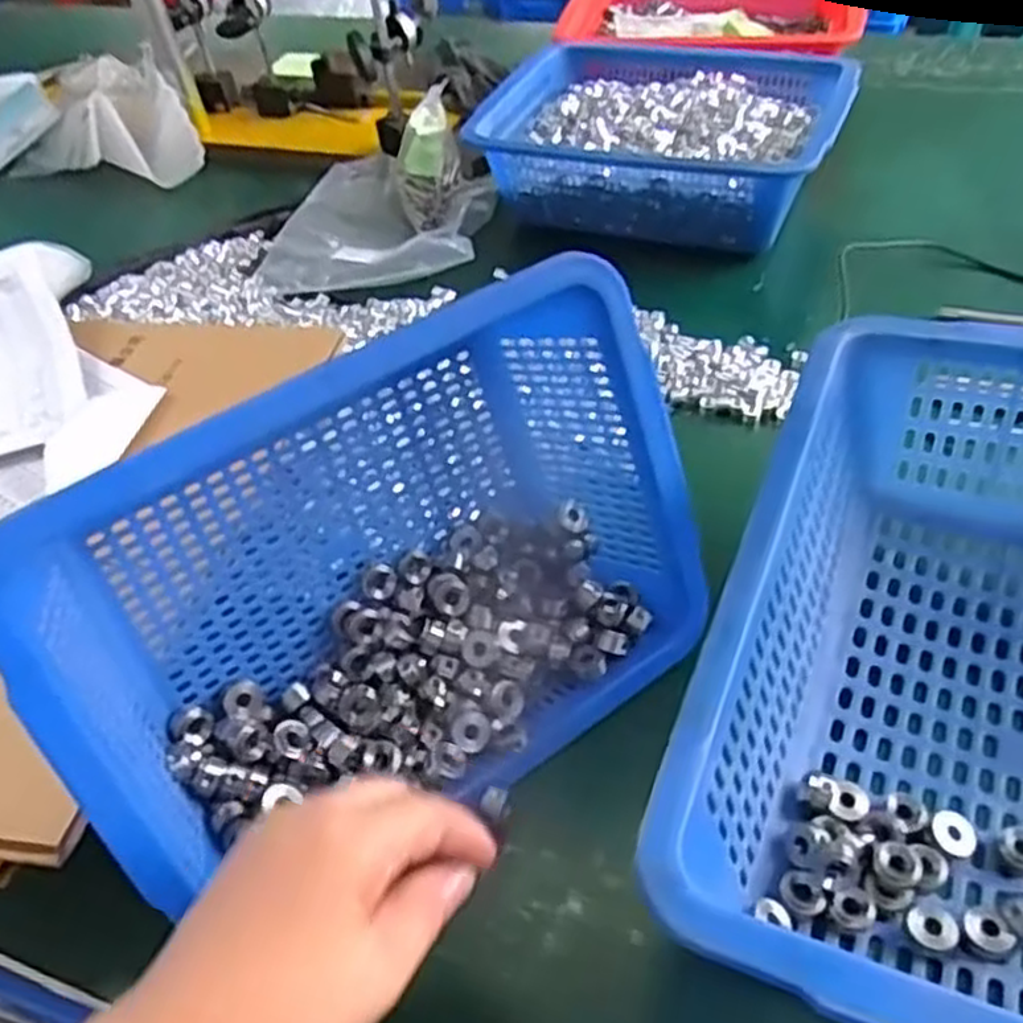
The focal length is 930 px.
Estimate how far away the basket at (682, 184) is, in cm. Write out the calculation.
Edge pixels: (460, 134), (824, 159)
True size ≈ 34.0 cm
Size in the image = √((824 − 460)² + (159 − 134)²) = 365 px
Distance from the camera = focal length × true size / size in the image = 930 × 34.0 / 365 = 86.6 cm
